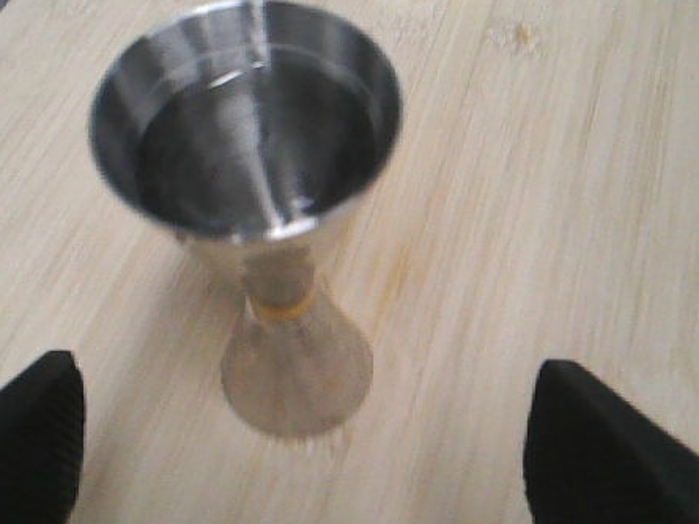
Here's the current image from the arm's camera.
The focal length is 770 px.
The jigger at (x=244, y=121) — how much sideways and how much up or down to line up? Report lengths in centimeters. Answer in a sentence. -> Aiming the tool tip at the jigger at (x=244, y=121) without moving forward requires 1.2 centimeters to the left and 3.2 centimeters up.
Give me the depth of the jigger at (x=244, y=121). Report lengths in centimeters. Answer in a sentence. -> Along the camera's viewing axis, the jigger at (x=244, y=121) is 14.8 centimeters out.
